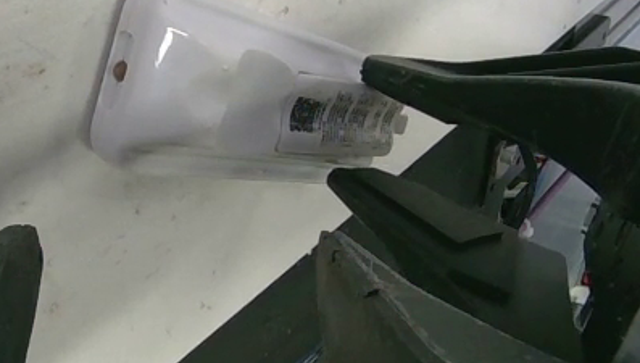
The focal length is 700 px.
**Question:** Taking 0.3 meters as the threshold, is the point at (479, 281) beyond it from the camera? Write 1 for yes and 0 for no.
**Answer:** 0

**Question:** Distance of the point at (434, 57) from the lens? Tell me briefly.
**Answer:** The camera sees the point at (434, 57) at a depth of 33.6 centimeters.

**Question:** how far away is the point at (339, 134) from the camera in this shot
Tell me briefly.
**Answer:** The estimated depth of the point at (339, 134) from the camera is 22.7 centimeters.

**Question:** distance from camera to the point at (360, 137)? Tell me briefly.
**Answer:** Measured from the camera, the point at (360, 137) is 23.5 centimeters away.

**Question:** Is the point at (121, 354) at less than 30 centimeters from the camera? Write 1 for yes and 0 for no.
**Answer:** 1

